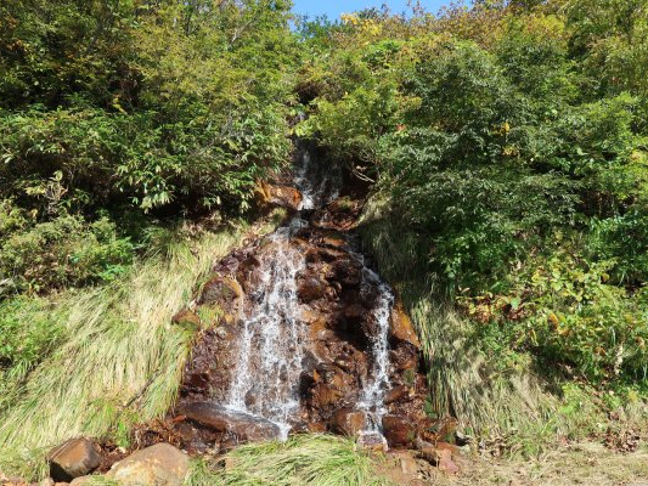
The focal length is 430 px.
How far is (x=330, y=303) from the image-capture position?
6488 mm

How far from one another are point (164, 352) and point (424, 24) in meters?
11.0

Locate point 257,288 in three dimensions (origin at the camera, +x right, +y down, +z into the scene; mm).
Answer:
(-1048, 712, 6642)

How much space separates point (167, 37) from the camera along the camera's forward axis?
6098 millimetres

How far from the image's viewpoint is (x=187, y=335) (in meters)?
5.53

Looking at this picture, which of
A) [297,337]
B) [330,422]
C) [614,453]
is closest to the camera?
[614,453]

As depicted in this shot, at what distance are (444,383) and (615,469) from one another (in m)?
1.72

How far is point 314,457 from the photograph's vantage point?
3964 mm

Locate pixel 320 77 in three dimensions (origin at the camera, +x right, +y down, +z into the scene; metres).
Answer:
(-0.09, -3.83, 9.86)

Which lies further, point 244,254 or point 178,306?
point 244,254

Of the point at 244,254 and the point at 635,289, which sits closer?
the point at 635,289

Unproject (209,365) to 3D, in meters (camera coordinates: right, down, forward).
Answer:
(-1.51, 1.61, 5.57)

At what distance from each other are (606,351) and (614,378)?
1.03ft

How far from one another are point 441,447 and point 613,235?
3.45 meters

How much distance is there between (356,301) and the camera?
20.5ft

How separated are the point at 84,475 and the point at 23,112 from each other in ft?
16.7

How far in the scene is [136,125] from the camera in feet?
20.0

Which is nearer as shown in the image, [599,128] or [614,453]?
[614,453]

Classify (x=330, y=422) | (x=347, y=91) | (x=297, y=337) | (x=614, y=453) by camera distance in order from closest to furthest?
1. (x=614, y=453)
2. (x=330, y=422)
3. (x=297, y=337)
4. (x=347, y=91)

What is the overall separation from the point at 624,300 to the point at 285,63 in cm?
882

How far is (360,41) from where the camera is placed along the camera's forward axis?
442 inches

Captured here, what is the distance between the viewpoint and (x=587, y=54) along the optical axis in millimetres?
7477

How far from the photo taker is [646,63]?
636cm
